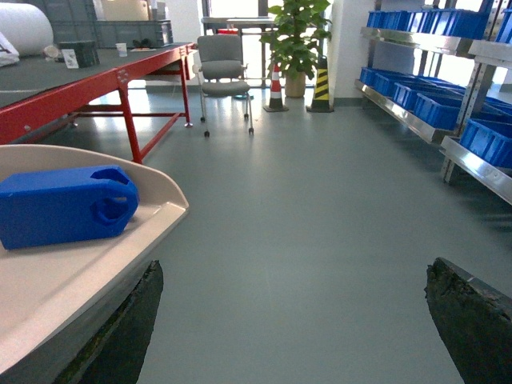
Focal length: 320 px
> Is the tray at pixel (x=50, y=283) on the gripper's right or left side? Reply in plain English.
Easy: left.
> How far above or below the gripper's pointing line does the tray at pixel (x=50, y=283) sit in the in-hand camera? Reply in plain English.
Around 89 mm down, I think.
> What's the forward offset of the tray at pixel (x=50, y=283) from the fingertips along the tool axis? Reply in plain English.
I'd say 80 mm.
